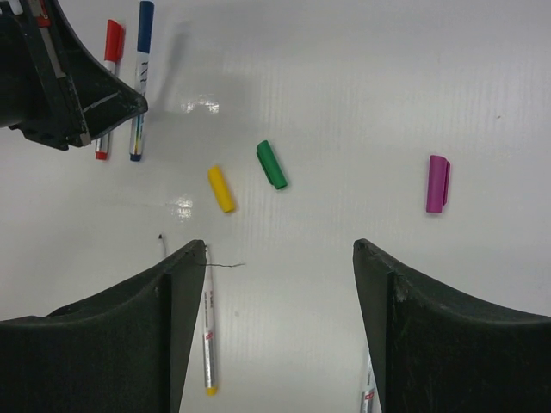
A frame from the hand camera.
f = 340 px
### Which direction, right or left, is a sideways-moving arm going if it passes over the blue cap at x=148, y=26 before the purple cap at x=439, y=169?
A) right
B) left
A)

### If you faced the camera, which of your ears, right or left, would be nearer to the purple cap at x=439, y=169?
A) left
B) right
A)

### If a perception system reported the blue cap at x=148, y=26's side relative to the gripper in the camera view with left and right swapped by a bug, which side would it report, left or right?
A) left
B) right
B)

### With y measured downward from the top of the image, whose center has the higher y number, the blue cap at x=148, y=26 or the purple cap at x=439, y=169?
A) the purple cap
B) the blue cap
A)

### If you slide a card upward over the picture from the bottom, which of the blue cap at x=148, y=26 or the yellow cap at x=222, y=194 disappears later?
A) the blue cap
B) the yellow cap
A)

